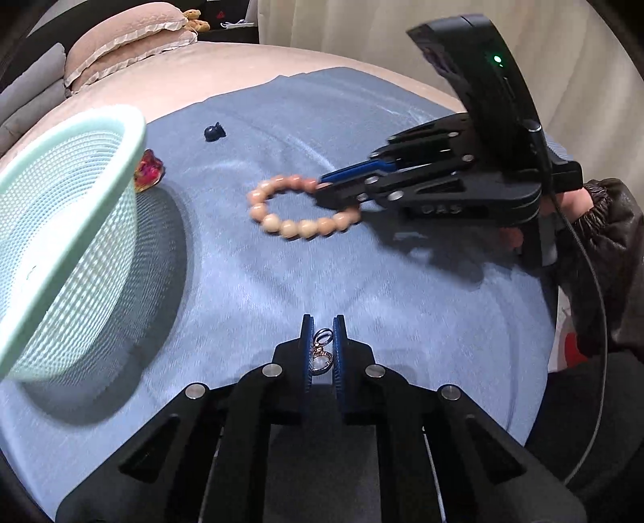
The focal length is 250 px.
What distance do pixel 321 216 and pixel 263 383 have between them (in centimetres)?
11.8

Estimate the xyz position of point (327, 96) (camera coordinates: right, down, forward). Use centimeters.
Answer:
(0.8, -21.9, 27.7)

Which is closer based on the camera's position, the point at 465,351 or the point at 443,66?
the point at 443,66

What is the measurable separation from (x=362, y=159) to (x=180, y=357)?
8.10 inches

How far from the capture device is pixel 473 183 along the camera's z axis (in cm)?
9.3

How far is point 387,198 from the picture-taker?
118mm

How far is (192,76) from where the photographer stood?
1.069ft

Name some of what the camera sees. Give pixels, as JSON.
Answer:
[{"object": "bracelet", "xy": [282, 225]}]

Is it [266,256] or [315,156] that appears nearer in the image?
[266,256]

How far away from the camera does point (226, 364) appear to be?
10.4 cm

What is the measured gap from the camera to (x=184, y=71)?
356 mm

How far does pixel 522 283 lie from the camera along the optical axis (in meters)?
0.160

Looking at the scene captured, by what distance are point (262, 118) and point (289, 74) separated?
202mm

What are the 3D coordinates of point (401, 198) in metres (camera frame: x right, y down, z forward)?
(0.038, -0.030, 0.111)

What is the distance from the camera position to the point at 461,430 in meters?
0.049

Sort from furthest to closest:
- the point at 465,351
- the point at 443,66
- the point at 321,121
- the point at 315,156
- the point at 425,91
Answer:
the point at 425,91
the point at 321,121
the point at 315,156
the point at 465,351
the point at 443,66

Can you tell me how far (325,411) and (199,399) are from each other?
6.0 centimetres

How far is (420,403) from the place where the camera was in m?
0.067
